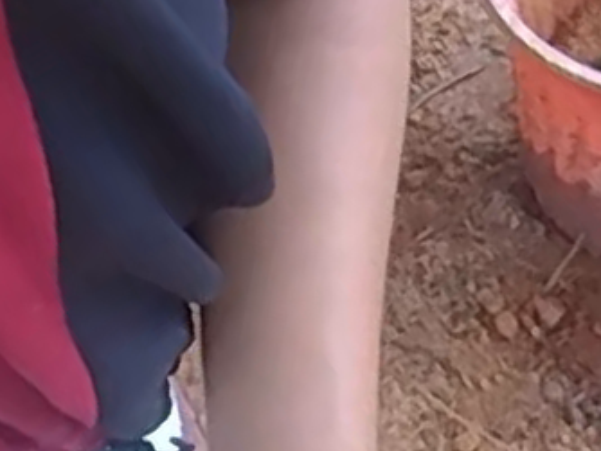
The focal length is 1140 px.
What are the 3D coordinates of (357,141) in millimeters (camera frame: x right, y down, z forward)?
(16, -24, 323)

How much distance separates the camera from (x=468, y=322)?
0.529 m

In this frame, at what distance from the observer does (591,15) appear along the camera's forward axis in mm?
540

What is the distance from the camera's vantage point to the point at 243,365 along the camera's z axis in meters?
0.323

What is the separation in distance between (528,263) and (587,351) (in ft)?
0.164

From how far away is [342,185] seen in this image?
32.0cm

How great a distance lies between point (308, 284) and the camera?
31.3 centimetres

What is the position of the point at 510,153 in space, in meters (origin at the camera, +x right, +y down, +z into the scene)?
(0.108, -0.037, 0.581)

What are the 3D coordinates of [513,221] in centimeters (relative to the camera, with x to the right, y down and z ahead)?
(10.4, -0.2, 55.2)

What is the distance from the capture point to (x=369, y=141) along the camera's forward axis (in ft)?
1.066

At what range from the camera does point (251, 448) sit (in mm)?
317

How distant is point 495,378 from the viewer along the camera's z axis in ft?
1.682

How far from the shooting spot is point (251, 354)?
0.321m
